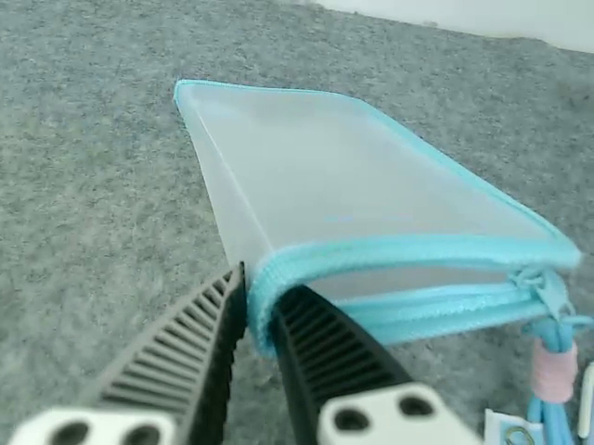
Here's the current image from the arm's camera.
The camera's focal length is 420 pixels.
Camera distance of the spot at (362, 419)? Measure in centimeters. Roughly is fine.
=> Approximately 8 cm.
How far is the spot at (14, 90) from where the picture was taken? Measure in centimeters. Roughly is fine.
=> Approximately 25 cm.
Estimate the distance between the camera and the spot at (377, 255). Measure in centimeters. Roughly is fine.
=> Approximately 12 cm.
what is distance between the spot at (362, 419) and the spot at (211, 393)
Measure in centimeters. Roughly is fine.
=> Approximately 3 cm.
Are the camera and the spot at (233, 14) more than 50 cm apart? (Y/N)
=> N.
